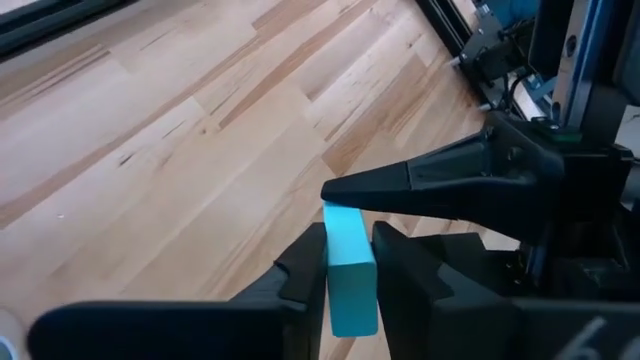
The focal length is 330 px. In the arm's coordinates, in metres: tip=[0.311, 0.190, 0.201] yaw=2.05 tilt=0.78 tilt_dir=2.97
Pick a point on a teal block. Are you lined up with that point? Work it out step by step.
Teal block: pixel (349, 262)
Where the gripper would land if lowered straight down: (352, 239)
Gap right in the picture: about -0.010 m
Gap up in the picture: about -0.008 m
Picture right, in the arm's axes = (cos(yaw), sin(yaw)) = (cos(2.05), sin(2.05)) = (-0.461, 0.887)
Picture up, in the arm's axes = (-sin(yaw), cos(yaw)) = (-0.887, -0.461)
Move = gap right * picture right + gap up * picture up = -0.010 * (-0.461, 0.887) + (-0.008) * (-0.887, -0.461) = (0.012, -0.005) m
New position = tip + move = (0.311, 0.190) + (0.012, -0.005) = (0.323, 0.185) m
Distance to move = sqrt(0.012^2 + (-0.005)^2) = 0.013 m
Lined up (within 0.02 m)? 0.013 < 0.02, so yes
